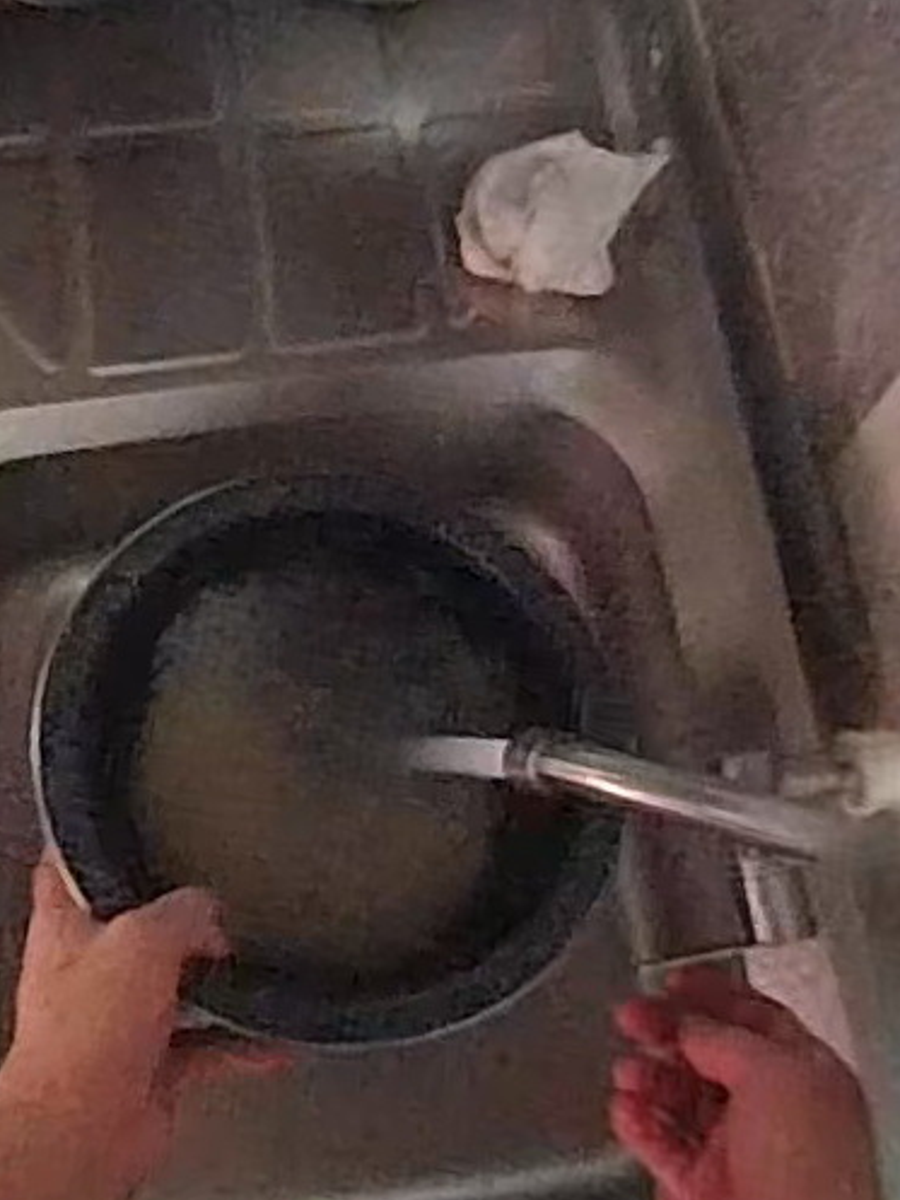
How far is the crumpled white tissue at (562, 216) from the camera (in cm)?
78.1
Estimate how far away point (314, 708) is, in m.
0.566
